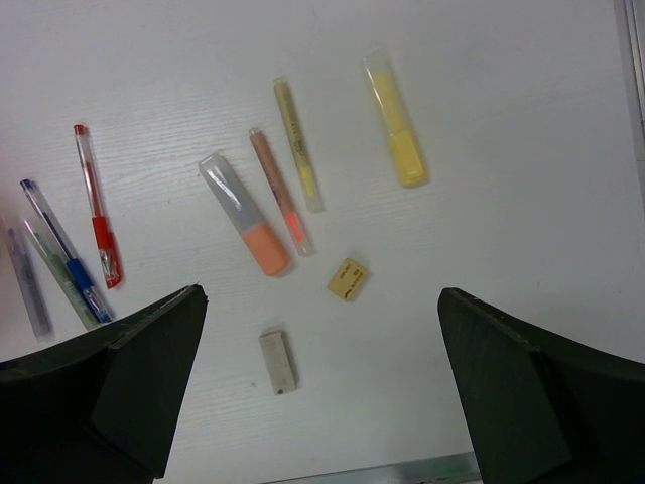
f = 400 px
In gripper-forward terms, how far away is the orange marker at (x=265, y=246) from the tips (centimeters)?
Roughly 13.8cm

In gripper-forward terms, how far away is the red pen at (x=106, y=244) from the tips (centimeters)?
Roughly 14.5cm

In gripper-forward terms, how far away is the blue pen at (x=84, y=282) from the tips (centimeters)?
Roughly 11.9cm

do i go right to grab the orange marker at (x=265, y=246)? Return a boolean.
False

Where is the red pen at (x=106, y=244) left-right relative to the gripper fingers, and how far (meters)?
Left by 0.191m

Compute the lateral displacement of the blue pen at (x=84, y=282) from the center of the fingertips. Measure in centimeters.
Left by 21.1cm

